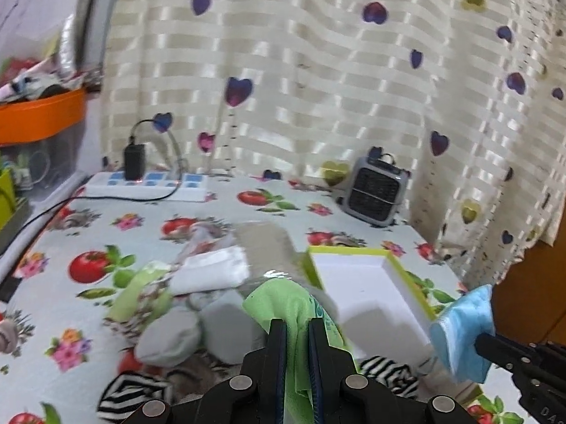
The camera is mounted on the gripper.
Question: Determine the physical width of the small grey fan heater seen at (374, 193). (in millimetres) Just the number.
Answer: 126

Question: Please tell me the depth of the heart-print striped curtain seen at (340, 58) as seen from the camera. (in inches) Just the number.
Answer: 20.1

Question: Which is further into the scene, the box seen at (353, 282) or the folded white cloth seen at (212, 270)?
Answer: box

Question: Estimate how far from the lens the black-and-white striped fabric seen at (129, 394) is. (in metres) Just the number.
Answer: 0.192

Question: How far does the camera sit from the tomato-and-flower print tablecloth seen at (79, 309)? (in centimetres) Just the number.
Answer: 26.1

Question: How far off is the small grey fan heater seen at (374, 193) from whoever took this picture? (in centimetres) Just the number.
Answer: 56.4

